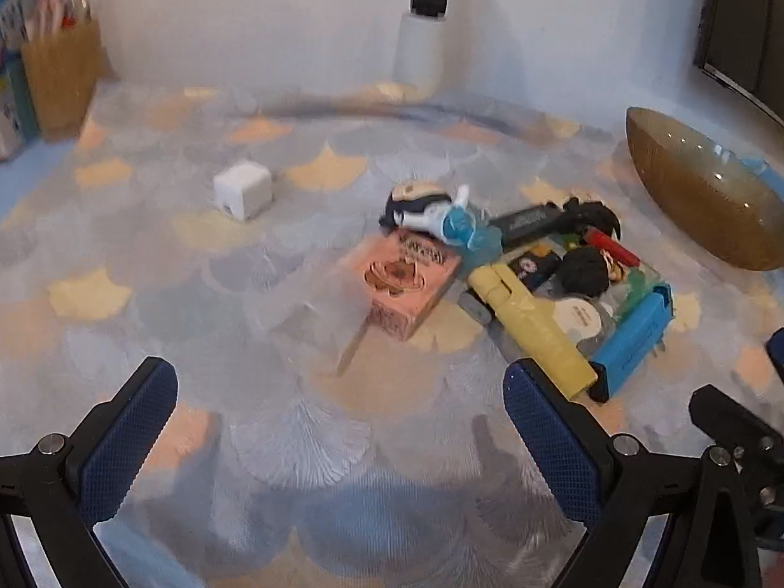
Turning the camera which way, right or left, would fail to move the pencil holder at (62, 84) toward the centre of the frame?
Answer: Right
For someone facing the lens head-on, which arm, right or left, would have to reach across their body to touch the yellow case at (533, 326)?
Answer: Right
